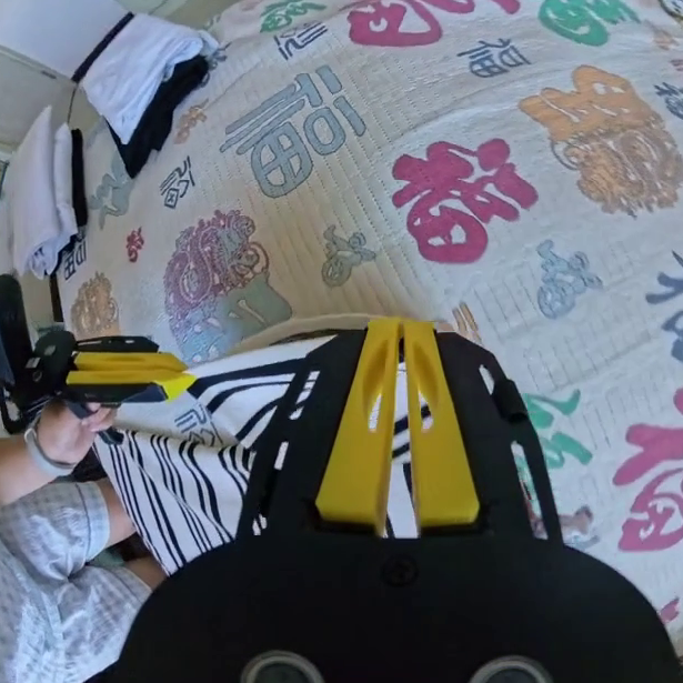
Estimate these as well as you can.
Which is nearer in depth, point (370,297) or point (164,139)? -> point (370,297)
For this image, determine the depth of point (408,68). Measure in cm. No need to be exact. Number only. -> 21
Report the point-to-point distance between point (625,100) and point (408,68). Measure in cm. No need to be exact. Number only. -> 21
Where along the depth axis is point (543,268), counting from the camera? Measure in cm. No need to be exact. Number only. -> 19
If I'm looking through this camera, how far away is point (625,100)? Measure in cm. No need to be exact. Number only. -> 15
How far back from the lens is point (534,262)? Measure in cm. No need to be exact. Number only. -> 20
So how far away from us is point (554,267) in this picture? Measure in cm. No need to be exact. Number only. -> 19
